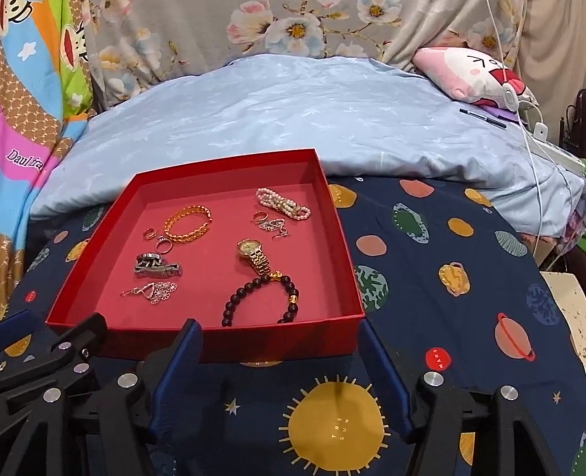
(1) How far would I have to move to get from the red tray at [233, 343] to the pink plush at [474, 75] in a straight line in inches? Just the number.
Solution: 37.5
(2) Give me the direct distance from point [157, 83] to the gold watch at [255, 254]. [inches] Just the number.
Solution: 42.3
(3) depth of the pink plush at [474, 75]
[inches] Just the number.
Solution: 24.7
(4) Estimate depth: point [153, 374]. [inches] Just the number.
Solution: 2.9
